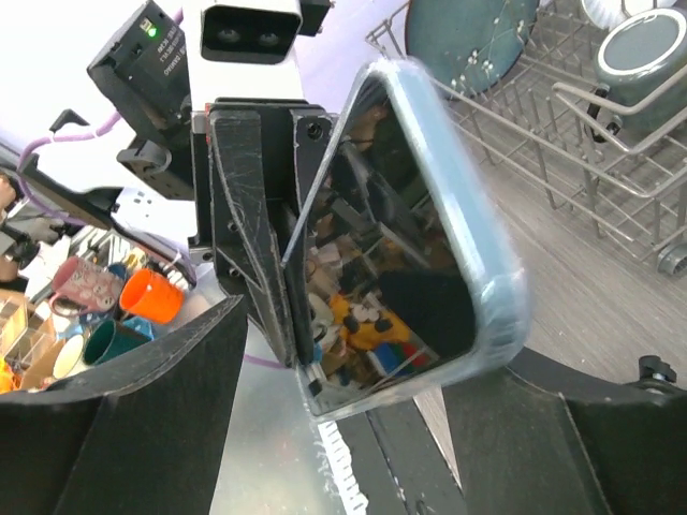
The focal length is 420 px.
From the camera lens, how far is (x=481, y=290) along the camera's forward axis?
0.07 meters

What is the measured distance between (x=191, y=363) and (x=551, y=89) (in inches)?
25.79

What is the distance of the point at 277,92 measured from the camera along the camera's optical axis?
21.7cm

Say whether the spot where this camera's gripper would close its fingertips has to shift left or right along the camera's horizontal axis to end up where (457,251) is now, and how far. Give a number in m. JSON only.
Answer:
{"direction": "right", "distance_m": 0.023}

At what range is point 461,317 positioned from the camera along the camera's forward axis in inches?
3.04

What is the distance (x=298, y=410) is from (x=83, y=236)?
3.382 ft

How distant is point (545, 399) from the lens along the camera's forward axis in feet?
0.21

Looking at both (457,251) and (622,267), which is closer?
(457,251)

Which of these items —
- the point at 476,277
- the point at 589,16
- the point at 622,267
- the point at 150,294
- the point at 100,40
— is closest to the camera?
the point at 476,277

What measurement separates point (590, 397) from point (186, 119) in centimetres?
26.8

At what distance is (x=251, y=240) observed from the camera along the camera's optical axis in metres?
0.20

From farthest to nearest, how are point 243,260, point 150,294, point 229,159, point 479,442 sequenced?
1. point 150,294
2. point 243,260
3. point 229,159
4. point 479,442

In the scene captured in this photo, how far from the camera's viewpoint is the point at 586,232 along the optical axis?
0.47 m

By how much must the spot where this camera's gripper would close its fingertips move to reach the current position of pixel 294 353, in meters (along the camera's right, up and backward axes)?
(-0.021, -0.027, -0.047)

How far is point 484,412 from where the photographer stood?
9.1cm

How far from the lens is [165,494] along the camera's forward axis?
0.271 feet

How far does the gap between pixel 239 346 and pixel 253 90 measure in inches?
5.35

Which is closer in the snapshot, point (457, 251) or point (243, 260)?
point (457, 251)

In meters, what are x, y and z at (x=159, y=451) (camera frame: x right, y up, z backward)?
(-0.035, -0.037, -0.079)

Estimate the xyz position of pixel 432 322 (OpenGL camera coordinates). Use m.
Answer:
(0.018, -0.014, -0.087)

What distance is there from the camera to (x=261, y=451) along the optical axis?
1.844 feet

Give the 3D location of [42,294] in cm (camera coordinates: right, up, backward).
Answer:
(-86.9, -10.7, -119.4)

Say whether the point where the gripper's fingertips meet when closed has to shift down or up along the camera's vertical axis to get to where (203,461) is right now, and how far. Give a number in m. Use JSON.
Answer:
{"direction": "down", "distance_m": 0.033}

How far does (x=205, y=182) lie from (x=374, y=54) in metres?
0.57

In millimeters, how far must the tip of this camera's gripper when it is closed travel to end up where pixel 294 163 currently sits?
93

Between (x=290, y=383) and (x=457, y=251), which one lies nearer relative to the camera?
(x=457, y=251)

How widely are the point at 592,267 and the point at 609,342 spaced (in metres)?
0.09
